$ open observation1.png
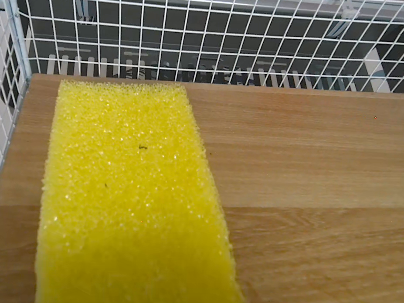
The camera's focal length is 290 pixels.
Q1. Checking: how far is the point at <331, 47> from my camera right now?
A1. I'd estimate 36.5 centimeters.

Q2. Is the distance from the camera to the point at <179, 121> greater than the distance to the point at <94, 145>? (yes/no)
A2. Yes.

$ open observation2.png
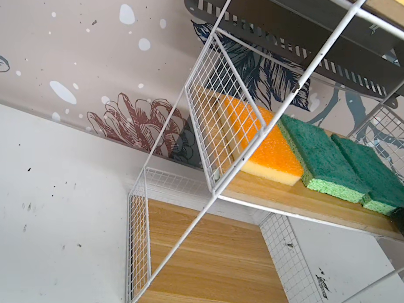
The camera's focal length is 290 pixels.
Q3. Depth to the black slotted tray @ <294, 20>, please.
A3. The depth is 42.1 centimeters.

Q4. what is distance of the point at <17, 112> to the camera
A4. Close to 54.2 centimeters.

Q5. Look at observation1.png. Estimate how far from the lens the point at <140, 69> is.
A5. Looks like 31.4 centimeters.

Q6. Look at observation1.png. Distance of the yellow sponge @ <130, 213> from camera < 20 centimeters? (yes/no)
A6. Yes.

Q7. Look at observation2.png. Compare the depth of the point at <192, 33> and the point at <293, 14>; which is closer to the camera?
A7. Closer: the point at <293, 14>

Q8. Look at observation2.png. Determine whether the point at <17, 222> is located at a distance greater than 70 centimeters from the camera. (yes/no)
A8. No.

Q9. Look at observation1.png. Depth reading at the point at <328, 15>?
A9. I'd say 35.1 centimeters.

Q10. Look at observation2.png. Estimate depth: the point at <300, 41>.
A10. 44.8 centimeters or so.

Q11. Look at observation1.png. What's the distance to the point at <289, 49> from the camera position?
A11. Roughly 35.5 centimeters.

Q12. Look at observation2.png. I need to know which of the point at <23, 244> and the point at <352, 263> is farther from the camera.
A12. It would be the point at <352, 263>.

